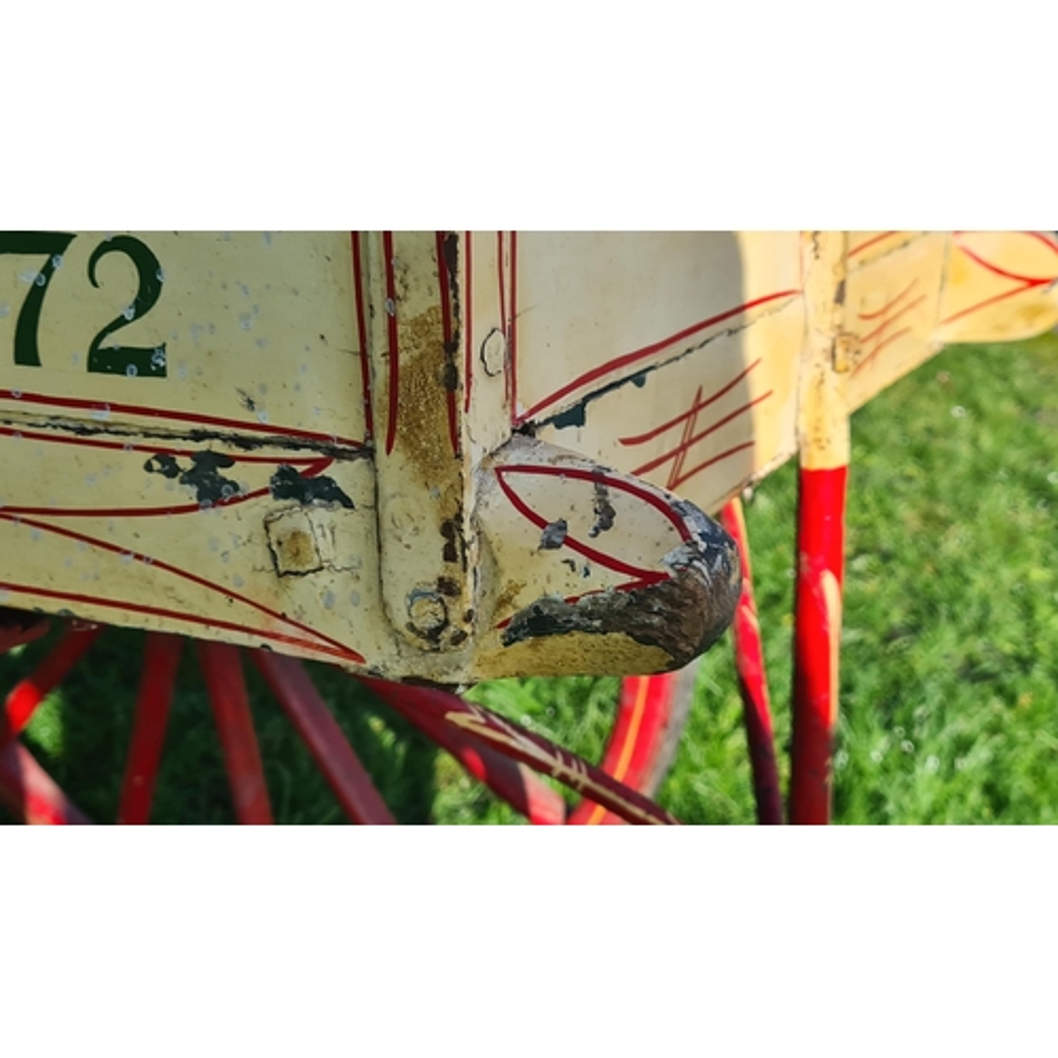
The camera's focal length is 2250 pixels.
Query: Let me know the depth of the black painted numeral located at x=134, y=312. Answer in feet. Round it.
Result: approximately 5 ft
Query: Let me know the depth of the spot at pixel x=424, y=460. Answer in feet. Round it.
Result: approximately 5 ft
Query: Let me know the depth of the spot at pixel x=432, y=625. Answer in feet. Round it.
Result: approximately 5 ft
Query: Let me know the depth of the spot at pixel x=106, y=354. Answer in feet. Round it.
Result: approximately 5 ft
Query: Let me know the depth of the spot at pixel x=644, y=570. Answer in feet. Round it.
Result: approximately 5 ft
